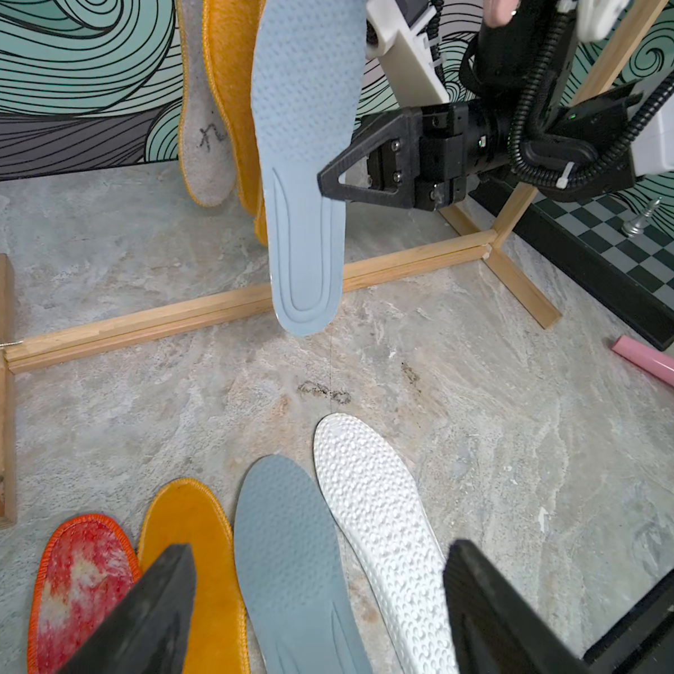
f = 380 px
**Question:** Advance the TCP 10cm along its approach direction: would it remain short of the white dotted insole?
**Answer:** yes

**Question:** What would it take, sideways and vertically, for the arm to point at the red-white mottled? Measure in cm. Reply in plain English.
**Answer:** The lateral and vertical move bringing the gripper in line with the red-white mottled is 17.2cm to the left and 17.6cm down.

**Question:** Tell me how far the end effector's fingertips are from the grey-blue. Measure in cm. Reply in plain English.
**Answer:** From the end effector fingertips to the grey-blue it is 23.3cm.

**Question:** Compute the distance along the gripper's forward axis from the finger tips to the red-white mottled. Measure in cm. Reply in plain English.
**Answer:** The remaining forward travel before the fingers are even with the red-white mottled is 10.5cm.

